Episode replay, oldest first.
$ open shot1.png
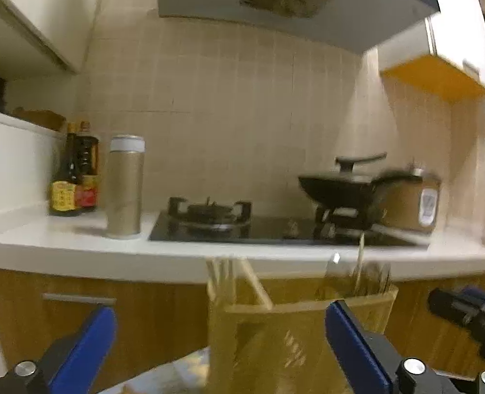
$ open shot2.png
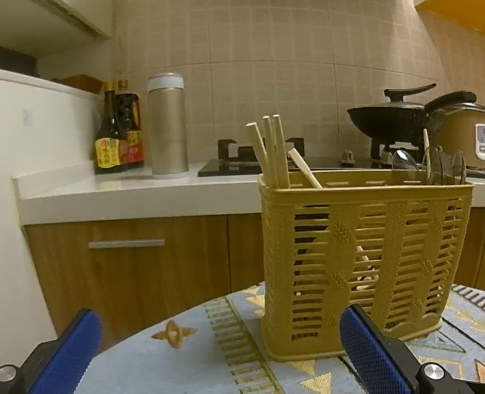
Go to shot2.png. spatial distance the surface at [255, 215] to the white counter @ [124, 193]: 21.3 cm.
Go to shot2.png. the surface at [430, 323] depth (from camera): 22.8 cm.
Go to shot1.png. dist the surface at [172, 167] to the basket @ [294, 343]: 89.0 cm.
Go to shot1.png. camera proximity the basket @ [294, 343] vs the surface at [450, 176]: The basket @ [294, 343].
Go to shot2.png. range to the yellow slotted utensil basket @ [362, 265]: 20.1 cm.
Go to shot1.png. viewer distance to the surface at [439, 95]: 126.1 cm.
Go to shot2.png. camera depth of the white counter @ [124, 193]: 45.2 cm.
